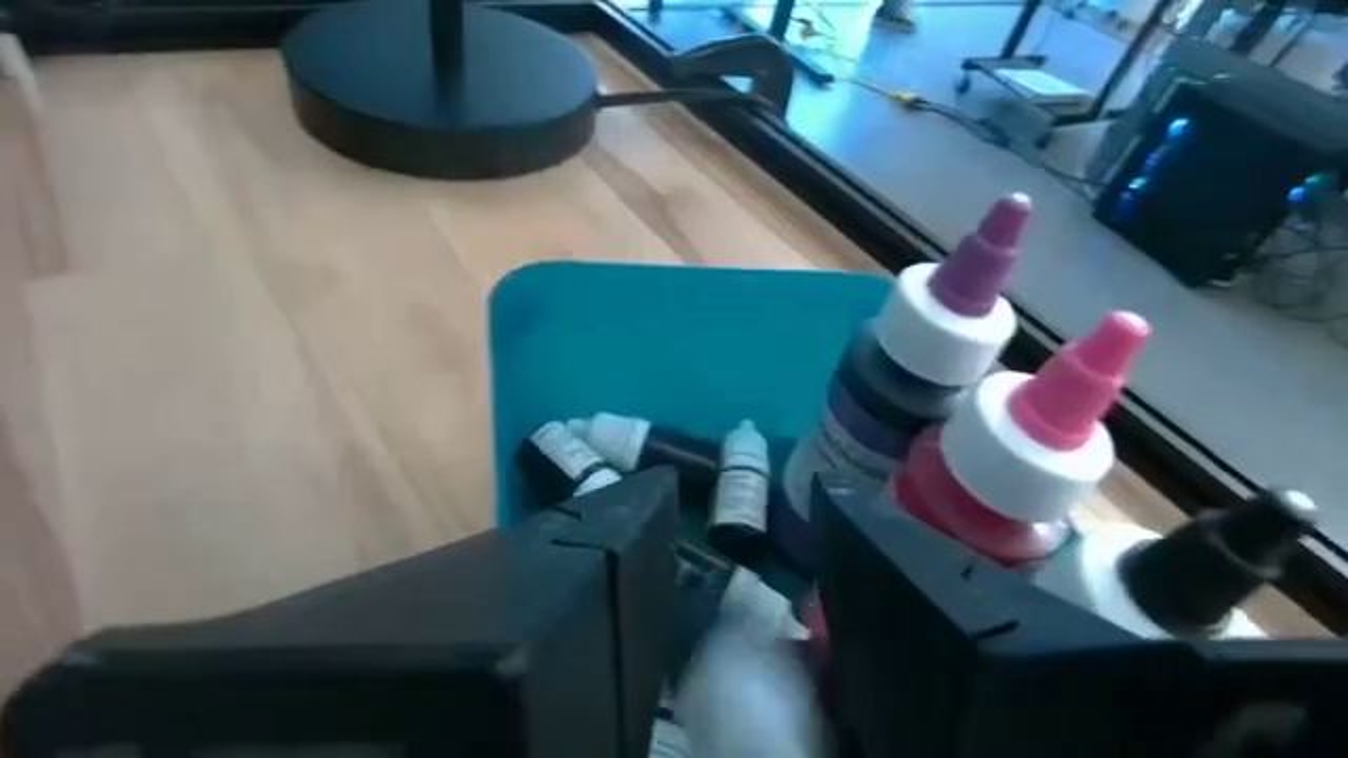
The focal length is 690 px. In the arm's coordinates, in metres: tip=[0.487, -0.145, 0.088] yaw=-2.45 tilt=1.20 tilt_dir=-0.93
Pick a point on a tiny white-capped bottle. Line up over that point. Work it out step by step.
Tiny white-capped bottle: pixel (734, 647)
Where the gripper would land: (688, 690)
Gap right in the image ≈ 0.011 m
Gap up in the image ≈ 0.012 m
Image right, in the arm's axes = (cos(yaw), sin(yaw)) = (cos(-2.45), sin(-2.45)) = (-0.770, -0.638)
Image up, in the arm's axes = (-sin(yaw), cos(yaw)) = (0.638, -0.770)
Move = gap right × image right + gap up × image up = 0.011 × (-0.770, -0.638) + 0.012 × (0.638, -0.770) = (-0.001, -0.016) m
New position = tip + move = (0.487, -0.145) + (-0.001, -0.016) = (0.486, -0.161) m
Distance to move = √((-0.001)² + (-0.016)²) = 0.016 m
Lined up before the move (within 0.02 m)? 0.016 < 0.02, so yes
